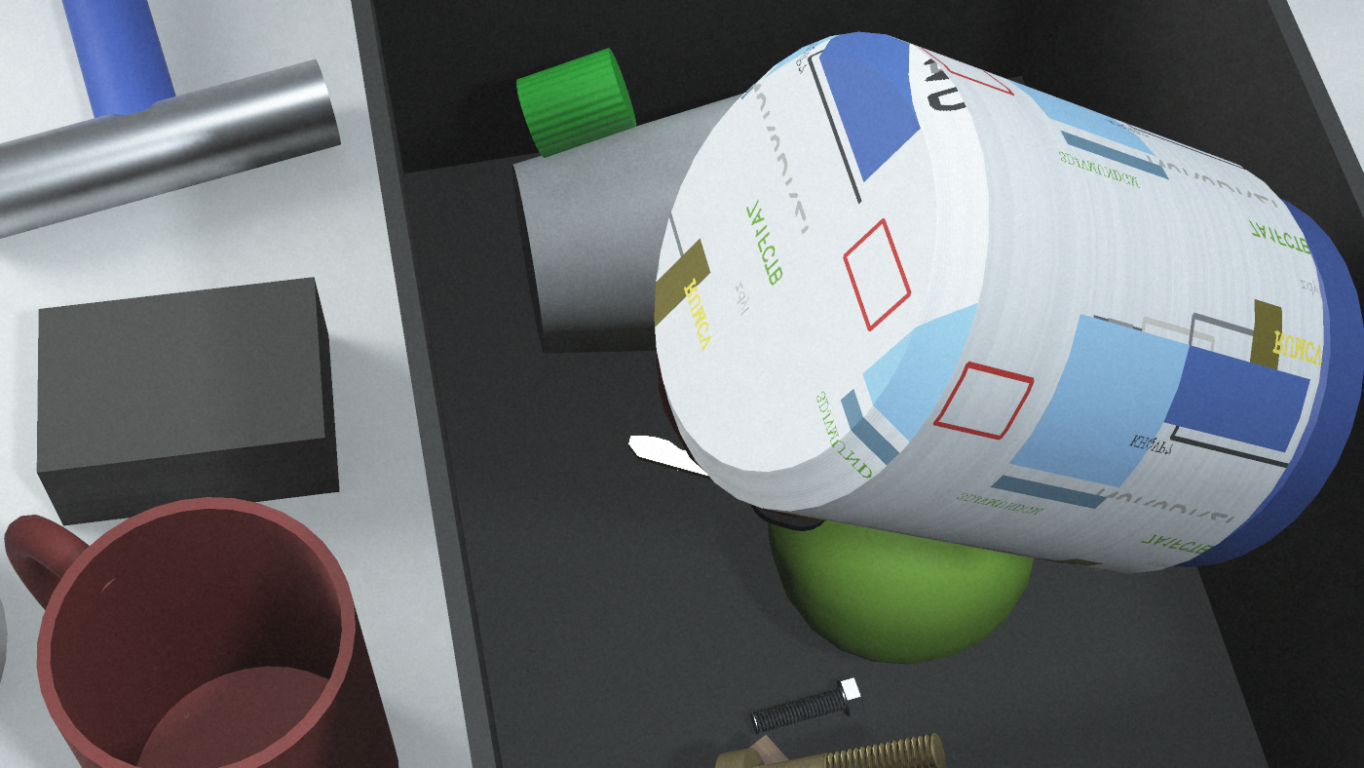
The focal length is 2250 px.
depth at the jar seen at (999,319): 14in
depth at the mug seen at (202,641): 22in
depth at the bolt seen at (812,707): 23in
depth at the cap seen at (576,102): 23in
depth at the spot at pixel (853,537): 21in
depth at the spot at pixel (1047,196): 15in
